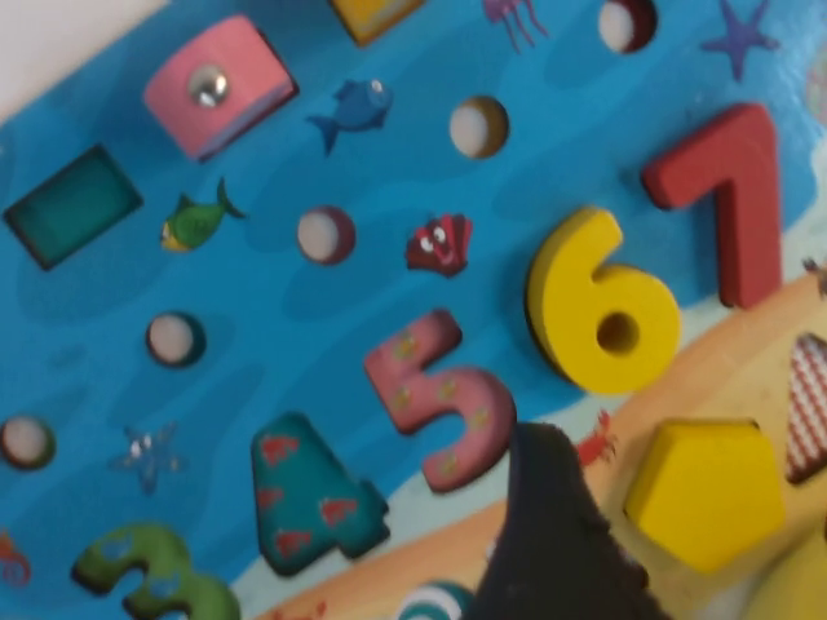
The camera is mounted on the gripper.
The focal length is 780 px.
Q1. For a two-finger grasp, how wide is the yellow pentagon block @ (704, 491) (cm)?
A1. 3.4 centimetres

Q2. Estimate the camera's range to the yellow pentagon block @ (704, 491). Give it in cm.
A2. 17.8 centimetres

